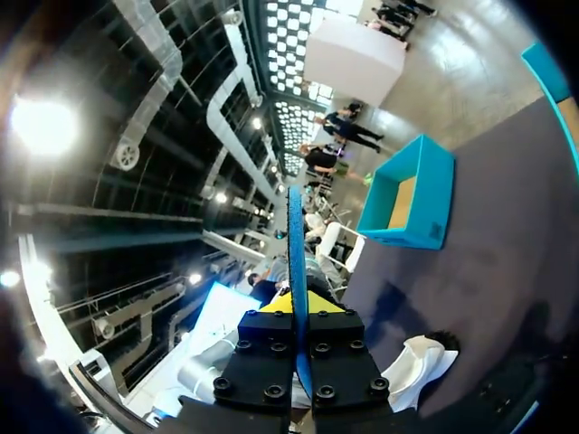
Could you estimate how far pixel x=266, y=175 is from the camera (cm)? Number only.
733.1
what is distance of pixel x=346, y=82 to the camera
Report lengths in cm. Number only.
441.1
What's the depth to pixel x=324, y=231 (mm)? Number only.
2682
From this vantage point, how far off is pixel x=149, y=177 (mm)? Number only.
3682
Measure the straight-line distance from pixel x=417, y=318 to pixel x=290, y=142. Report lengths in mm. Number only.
8024
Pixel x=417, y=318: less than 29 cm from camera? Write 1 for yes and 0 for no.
0
